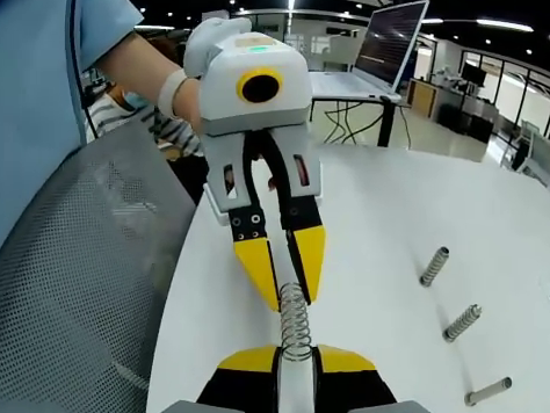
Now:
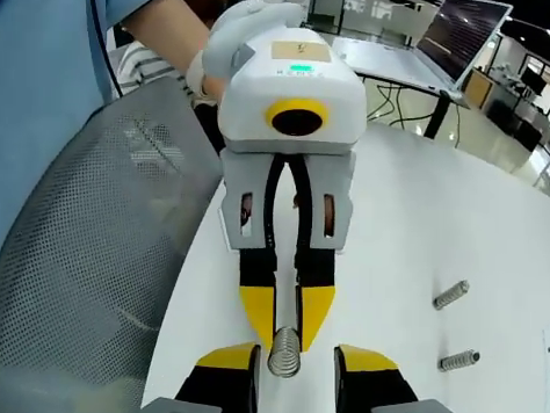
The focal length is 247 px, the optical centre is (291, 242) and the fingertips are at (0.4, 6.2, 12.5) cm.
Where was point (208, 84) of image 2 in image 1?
[178, 101]
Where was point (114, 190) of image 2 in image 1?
[96, 227]
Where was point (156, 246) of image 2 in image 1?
[138, 290]
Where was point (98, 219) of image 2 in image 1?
[83, 254]
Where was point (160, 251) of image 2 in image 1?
[143, 295]
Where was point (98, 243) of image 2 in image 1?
[83, 277]
